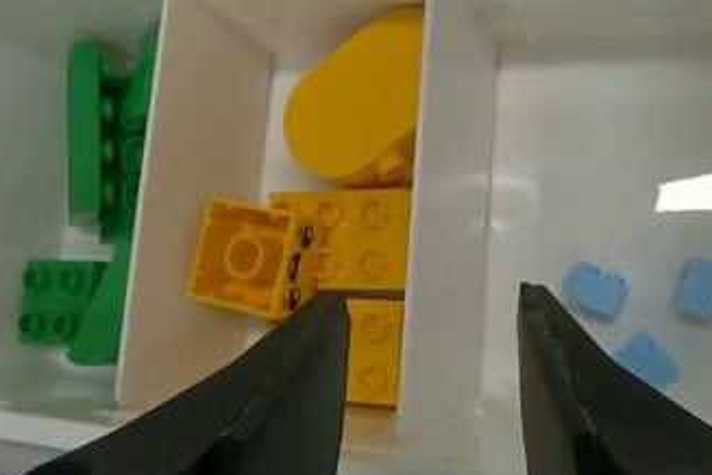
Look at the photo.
> A vertical line sweeps across the photo from left to right. Which does it reach last, the small light blue lego at (x=595, y=290) or the tiny light blue brick at (x=702, y=279)?
the tiny light blue brick
> With pixel columns counted from the left edge, is the tiny light blue brick at (x=702, y=279)'s column minus the centre column positive or negative?
positive
